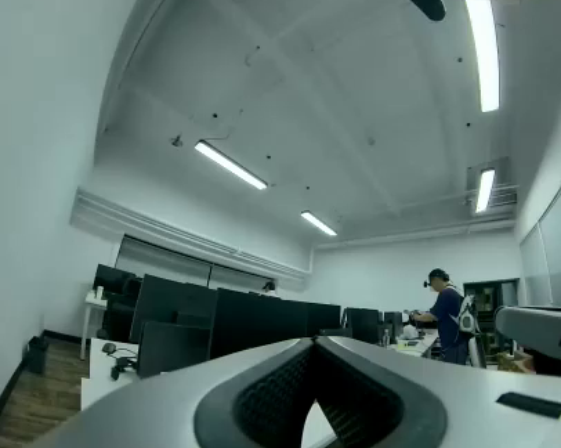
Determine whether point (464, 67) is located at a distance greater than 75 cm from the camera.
yes

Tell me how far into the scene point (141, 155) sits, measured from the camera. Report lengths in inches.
About 126.6 in from the camera.

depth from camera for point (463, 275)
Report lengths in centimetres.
Roughly 320.2 cm from the viewpoint.

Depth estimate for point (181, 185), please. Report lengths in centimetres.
Roughly 364.1 cm from the viewpoint.

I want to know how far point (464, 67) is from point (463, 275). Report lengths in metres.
3.801 m

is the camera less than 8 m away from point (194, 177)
yes

